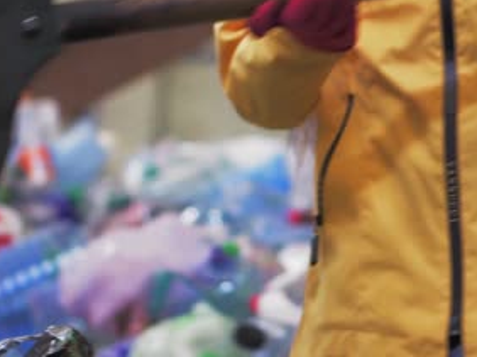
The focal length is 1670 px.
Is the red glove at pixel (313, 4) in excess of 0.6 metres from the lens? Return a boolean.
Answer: True
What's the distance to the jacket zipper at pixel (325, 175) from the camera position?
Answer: 1.70 metres.
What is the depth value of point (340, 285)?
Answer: 1.68 metres.
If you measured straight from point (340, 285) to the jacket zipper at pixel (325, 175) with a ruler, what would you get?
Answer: 0.11 metres.
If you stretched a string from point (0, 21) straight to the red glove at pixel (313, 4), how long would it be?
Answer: 0.28 metres.
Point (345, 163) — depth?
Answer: 1.68 metres.
